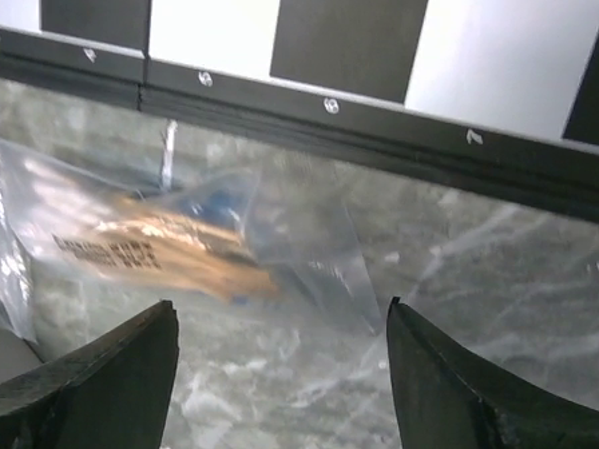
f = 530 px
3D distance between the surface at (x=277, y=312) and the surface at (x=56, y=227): 93mm
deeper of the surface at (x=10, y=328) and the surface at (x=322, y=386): the surface at (x=10, y=328)
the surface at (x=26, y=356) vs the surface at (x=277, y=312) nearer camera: the surface at (x=277, y=312)
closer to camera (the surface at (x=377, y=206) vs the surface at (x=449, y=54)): the surface at (x=449, y=54)
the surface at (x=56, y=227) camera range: 200mm
